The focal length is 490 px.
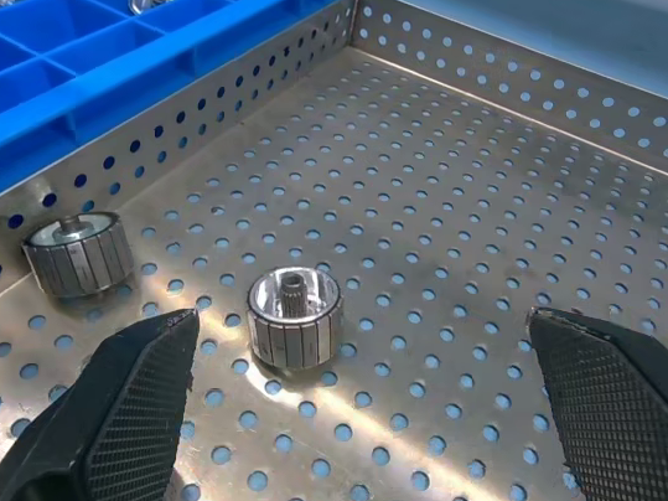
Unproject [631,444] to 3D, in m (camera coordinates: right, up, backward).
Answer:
(0.043, -0.028, -0.072)

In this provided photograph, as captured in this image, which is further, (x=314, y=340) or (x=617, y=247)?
(x=617, y=247)

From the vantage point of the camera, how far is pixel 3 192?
189 mm

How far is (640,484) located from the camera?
0.228 feet

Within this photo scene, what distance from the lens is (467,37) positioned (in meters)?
0.35

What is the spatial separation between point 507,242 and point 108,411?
248 mm

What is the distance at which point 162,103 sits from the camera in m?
0.25

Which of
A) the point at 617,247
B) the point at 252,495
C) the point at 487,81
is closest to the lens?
the point at 252,495

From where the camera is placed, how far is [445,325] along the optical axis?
229mm

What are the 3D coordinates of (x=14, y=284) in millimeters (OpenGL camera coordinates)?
(-143, -15, -210)

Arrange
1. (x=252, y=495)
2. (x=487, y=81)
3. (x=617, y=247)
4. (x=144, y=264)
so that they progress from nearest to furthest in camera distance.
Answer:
1. (x=252, y=495)
2. (x=144, y=264)
3. (x=617, y=247)
4. (x=487, y=81)

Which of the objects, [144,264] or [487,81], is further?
[487,81]

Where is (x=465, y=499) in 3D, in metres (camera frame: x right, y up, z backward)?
(0.048, -0.090, -0.176)

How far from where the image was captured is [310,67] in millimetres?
364

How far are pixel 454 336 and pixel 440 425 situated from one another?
1.79 inches

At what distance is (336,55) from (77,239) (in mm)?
266

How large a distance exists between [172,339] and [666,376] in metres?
0.08

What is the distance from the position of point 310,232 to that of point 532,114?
20.4 centimetres

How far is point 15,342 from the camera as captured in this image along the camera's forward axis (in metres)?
0.19

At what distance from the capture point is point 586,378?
0.275 ft

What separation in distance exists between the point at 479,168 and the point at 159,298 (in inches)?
8.31

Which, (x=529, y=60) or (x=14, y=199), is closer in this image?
(x=14, y=199)

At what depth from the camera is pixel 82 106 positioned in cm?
22.1
